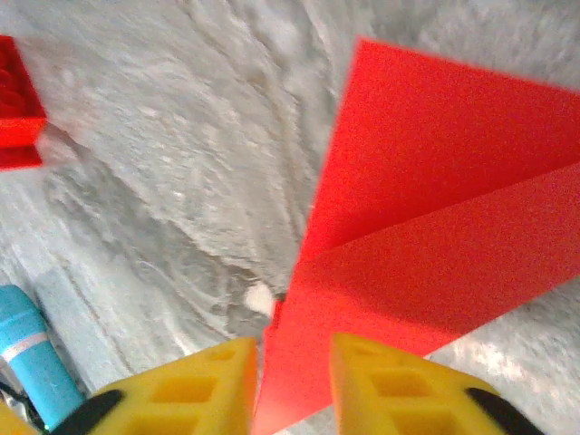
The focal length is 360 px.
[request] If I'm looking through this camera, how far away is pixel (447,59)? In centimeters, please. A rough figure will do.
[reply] About 9 cm
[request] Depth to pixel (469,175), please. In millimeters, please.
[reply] About 90 mm
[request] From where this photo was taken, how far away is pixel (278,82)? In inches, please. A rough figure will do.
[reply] About 5 in
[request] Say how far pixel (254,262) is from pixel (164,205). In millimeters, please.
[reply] About 63 mm
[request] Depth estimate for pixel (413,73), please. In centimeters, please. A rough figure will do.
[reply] About 9 cm
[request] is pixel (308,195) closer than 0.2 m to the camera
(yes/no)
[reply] Yes
